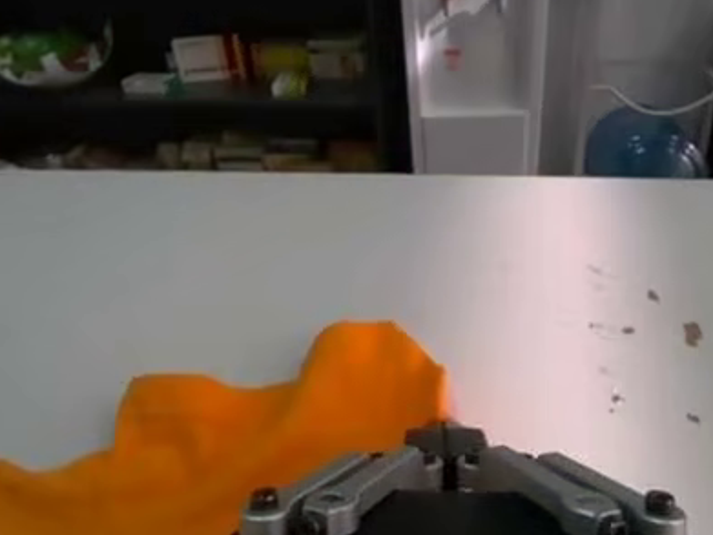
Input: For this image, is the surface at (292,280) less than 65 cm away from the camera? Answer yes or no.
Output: Yes.
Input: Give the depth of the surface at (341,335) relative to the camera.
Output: About 27 cm.
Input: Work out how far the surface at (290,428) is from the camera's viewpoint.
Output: About 25 cm.
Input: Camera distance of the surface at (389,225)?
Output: About 38 cm.
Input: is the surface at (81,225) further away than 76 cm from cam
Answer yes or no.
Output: No.
